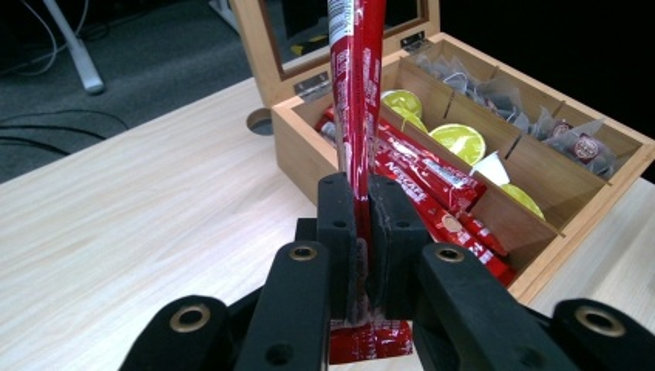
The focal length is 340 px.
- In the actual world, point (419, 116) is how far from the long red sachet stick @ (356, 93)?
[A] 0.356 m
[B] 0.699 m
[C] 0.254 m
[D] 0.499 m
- C
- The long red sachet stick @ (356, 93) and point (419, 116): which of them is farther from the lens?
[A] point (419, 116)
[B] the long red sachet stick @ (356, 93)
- A
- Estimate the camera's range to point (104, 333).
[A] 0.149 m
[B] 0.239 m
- B
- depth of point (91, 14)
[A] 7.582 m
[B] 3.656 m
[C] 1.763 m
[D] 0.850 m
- C
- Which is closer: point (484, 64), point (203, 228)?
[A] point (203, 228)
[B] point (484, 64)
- A
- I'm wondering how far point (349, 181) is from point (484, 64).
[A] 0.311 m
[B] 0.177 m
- A
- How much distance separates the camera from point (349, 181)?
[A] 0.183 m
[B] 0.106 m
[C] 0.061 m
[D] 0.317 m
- B
